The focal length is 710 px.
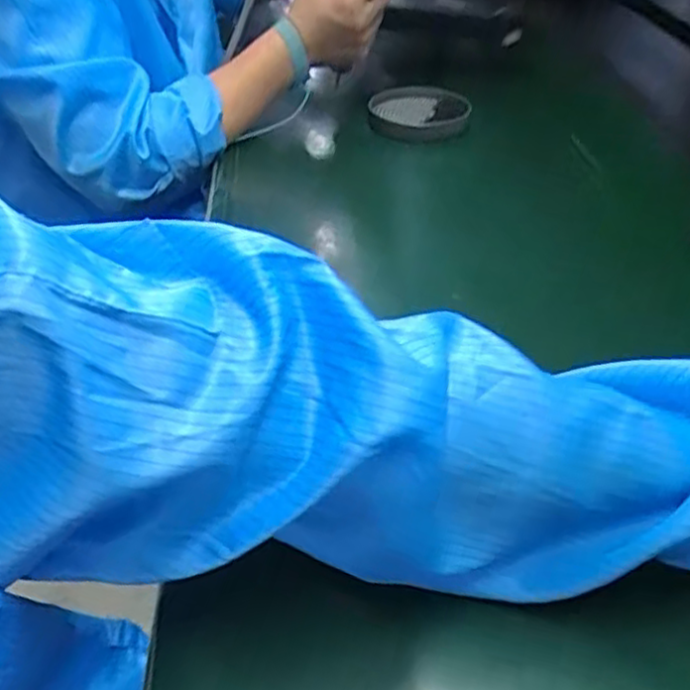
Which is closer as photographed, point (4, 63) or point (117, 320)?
point (117, 320)

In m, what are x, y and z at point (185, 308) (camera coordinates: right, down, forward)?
(-0.055, -0.013, 0.247)

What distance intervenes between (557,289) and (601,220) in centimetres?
12.4

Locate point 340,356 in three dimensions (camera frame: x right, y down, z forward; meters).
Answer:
(-0.002, 0.004, 0.263)

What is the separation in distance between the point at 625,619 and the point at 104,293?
0.269 metres

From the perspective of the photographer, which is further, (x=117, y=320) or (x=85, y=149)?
(x=85, y=149)

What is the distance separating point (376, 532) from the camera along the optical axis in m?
0.311

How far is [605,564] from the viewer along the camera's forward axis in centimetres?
31.1

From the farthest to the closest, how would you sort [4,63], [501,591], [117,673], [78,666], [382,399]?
[4,63]
[117,673]
[78,666]
[501,591]
[382,399]

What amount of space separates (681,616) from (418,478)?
15.3 cm

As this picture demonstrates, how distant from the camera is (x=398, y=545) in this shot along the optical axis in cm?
31.4

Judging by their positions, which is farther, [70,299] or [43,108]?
[43,108]

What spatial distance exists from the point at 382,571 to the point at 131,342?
16.6 centimetres

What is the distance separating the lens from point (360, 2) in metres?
0.905

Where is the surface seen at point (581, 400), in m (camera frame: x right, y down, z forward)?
(0.098, 0.023, 0.294)

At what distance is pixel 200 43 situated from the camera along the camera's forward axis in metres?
0.903

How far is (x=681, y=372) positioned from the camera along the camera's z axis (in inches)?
12.89

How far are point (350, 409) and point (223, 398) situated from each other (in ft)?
0.152

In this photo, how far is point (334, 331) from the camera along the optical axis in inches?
10.42

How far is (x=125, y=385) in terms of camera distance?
0.227 metres

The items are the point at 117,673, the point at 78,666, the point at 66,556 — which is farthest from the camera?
the point at 117,673

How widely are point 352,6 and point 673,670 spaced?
86.7 centimetres

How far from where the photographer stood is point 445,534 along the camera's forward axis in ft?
1.010
